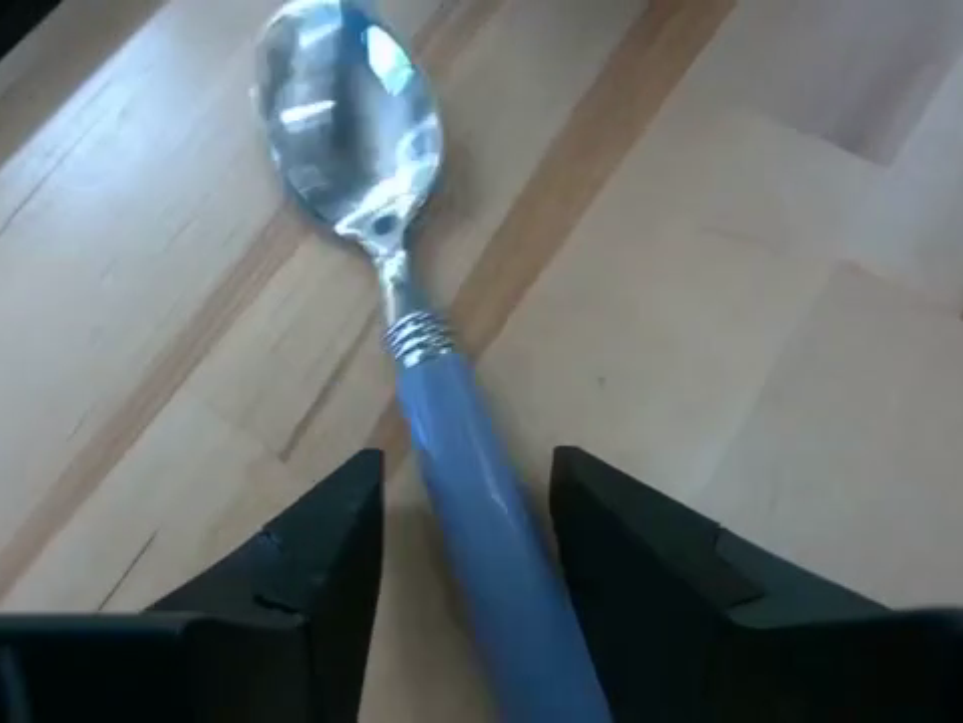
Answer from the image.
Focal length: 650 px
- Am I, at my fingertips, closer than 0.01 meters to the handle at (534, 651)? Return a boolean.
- false
